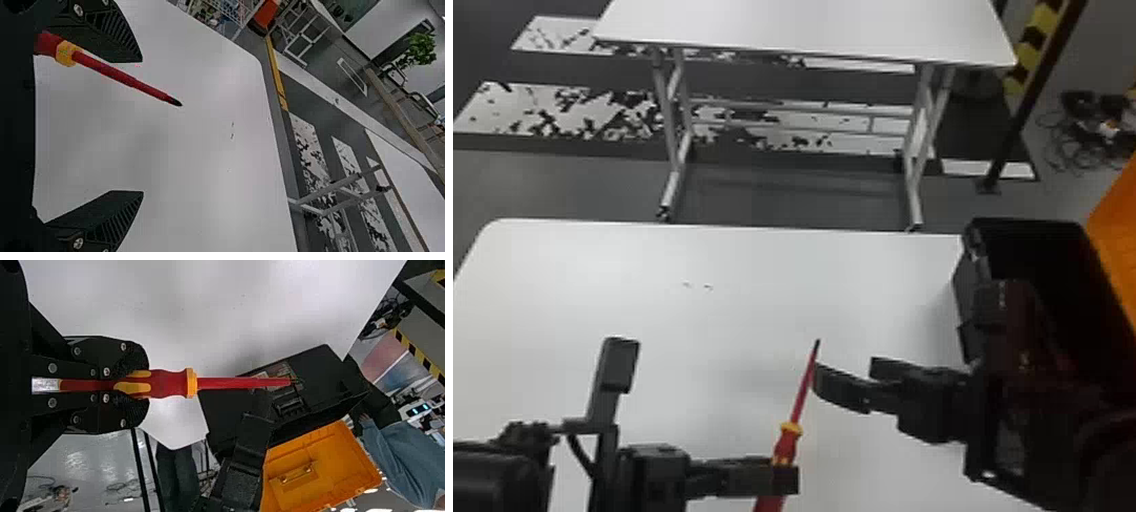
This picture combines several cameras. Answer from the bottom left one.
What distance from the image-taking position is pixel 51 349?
0.115 metres

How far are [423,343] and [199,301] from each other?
262.1 cm

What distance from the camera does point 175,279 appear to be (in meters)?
0.273

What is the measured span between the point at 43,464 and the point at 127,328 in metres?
2.574

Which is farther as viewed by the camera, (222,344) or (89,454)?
(89,454)

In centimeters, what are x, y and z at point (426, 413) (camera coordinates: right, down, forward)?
(544.9, 77.2, 602.1)

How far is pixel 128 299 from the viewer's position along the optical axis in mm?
273

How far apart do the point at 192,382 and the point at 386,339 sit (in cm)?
329.0

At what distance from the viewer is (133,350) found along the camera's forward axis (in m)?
0.159

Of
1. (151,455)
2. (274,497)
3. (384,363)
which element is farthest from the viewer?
(384,363)

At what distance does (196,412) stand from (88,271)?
426 mm

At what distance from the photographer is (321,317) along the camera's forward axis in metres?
0.447

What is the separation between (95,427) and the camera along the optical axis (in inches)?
5.30

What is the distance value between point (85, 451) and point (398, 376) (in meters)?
5.069

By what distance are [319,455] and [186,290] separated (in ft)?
1.798

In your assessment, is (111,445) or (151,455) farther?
(111,445)

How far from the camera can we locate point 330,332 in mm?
509

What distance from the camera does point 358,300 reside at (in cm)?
44.6

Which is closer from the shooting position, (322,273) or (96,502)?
(322,273)

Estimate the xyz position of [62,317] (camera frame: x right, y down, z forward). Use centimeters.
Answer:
(-18.6, -7.9, 26.2)

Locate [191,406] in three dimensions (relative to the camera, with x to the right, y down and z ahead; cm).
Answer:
(-7.7, 5.3, 56.6)

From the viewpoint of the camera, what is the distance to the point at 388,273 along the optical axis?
0.409 meters

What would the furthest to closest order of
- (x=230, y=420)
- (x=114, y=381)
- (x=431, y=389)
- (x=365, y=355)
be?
(x=431, y=389) > (x=365, y=355) > (x=230, y=420) > (x=114, y=381)
